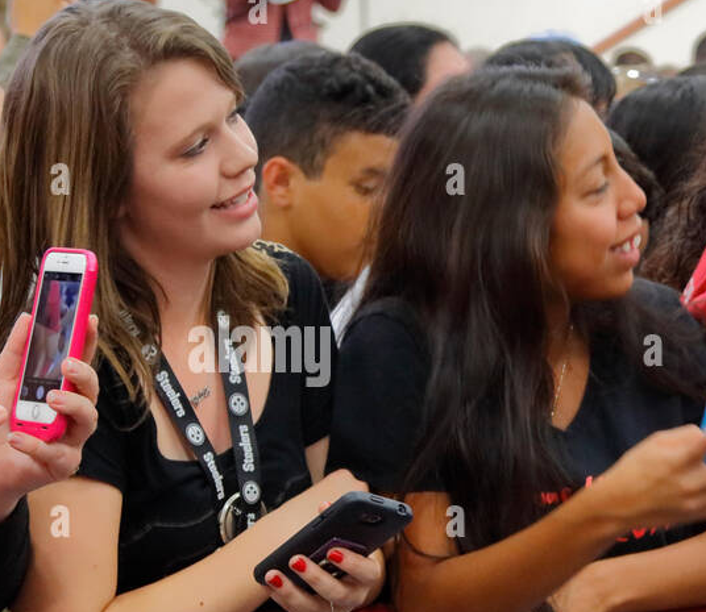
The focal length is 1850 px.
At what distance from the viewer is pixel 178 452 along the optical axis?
1.80m

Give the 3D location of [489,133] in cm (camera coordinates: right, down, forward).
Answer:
(14, -18, 192)

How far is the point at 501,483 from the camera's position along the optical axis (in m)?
1.80

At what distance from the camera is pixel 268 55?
3.58m

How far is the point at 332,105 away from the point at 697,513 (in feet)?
4.55

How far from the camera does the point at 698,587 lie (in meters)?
1.87

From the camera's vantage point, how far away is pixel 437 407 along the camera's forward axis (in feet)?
5.99

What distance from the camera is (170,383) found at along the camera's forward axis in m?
1.81

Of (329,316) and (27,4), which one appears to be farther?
(27,4)

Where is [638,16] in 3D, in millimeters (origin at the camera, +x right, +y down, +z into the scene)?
(1834, -1862, 12143)

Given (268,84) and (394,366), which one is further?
(268,84)

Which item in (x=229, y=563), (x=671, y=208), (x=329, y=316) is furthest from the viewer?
(x=671, y=208)

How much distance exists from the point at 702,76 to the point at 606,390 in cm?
154

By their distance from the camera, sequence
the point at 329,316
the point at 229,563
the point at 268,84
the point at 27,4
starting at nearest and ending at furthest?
the point at 229,563
the point at 329,316
the point at 268,84
the point at 27,4

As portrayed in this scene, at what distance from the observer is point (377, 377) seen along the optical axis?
1.87 metres

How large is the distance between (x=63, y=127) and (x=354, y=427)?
0.42 metres

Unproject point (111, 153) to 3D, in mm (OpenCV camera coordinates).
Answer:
(-242, -153, 1853)

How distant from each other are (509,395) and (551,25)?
10.2 m

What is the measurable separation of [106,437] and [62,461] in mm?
199

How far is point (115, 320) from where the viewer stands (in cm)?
181

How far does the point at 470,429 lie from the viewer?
181 cm

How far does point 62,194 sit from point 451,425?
451 millimetres

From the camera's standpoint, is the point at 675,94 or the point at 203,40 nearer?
the point at 203,40
